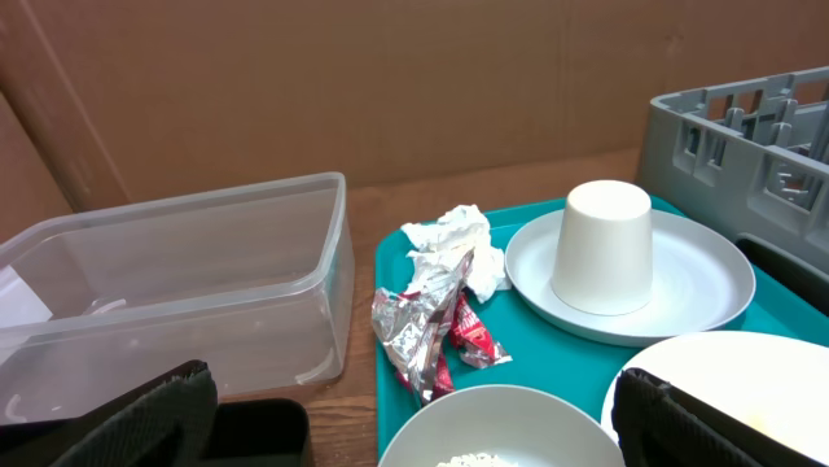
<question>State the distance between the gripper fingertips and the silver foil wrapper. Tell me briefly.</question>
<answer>19.5 cm in a straight line.</answer>
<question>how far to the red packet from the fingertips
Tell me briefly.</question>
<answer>Something like 21.5 cm.</answer>
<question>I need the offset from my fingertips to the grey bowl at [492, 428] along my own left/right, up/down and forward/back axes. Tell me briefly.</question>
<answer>Estimate: 4.3 cm right, 12.4 cm down and 8.9 cm forward.</answer>
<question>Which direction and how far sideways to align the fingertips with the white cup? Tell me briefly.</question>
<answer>Roughly 13.1 cm right.</answer>
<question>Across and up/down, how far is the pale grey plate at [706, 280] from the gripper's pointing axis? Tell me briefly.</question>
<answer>The gripper should go 23.6 cm right and 11.0 cm down.</answer>
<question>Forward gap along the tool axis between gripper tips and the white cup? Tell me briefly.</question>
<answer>About 19.2 cm.</answer>
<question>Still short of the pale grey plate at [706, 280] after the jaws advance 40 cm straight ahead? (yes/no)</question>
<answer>no</answer>
